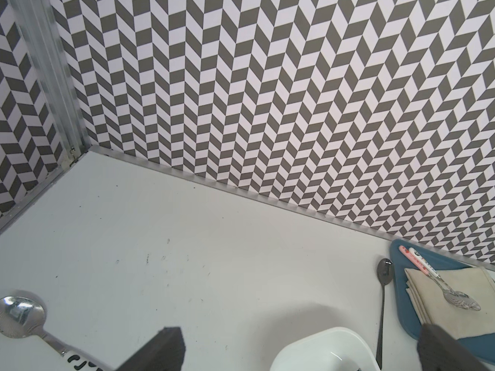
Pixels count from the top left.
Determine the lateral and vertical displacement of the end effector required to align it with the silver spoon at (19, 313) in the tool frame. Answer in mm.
left: 336 millimeters / down: 186 millimeters
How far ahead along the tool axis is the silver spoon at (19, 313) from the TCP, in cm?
14.9 centimeters
